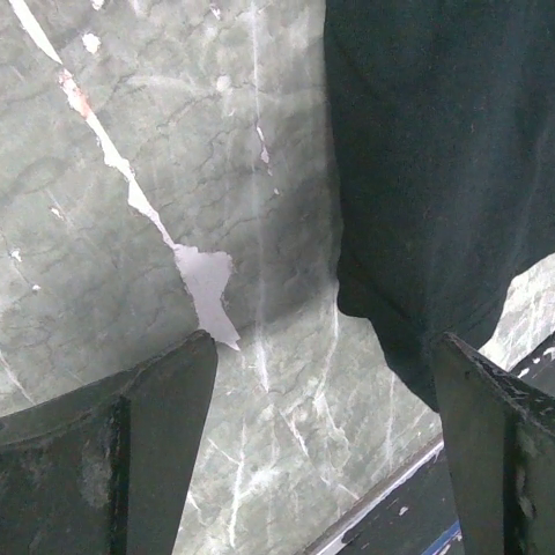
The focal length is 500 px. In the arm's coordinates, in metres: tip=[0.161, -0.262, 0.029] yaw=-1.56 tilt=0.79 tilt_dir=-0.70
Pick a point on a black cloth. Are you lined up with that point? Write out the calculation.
Black cloth: pixel (510, 103)
Spot straight below the gripper: (288, 316)
Error right in the image ≈ 0.086 m
Error up in the image ≈ 0.068 m
Image right, in the arm's axes = (cos(yaw), sin(yaw)) = (cos(-1.56), sin(-1.56)) = (0.011, -1.000)
Image up, in the arm's axes = (-sin(yaw), cos(yaw)) = (1.000, 0.011)
Move = error right × image right + error up × image up = 0.086 × (0.011, -1.000) + 0.068 × (1.000, 0.011) = (0.069, -0.085) m
Goal = tip + move = (0.161, -0.262) + (0.069, -0.085) = (0.230, -0.347) m
Distance to move = √(0.069² + (-0.085)²) = 0.109 m
Lined up (within 0.02 m)? 0.109 ≥ 0.02, so no
